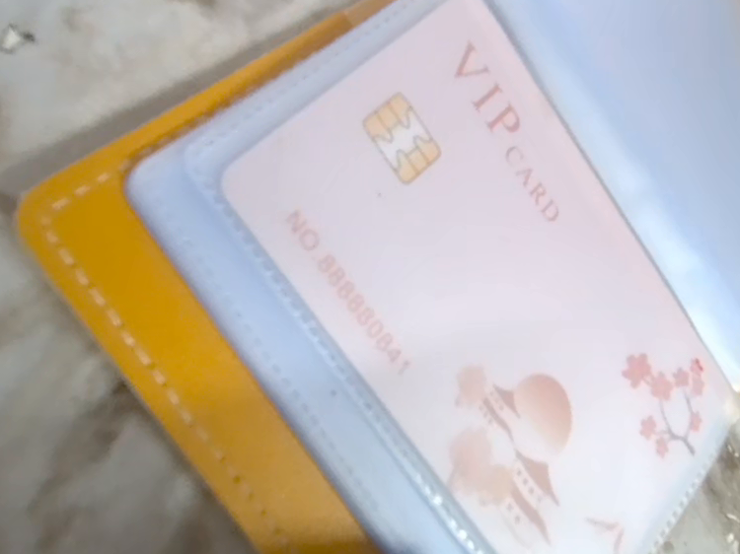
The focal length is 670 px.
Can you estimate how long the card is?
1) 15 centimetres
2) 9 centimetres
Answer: 2
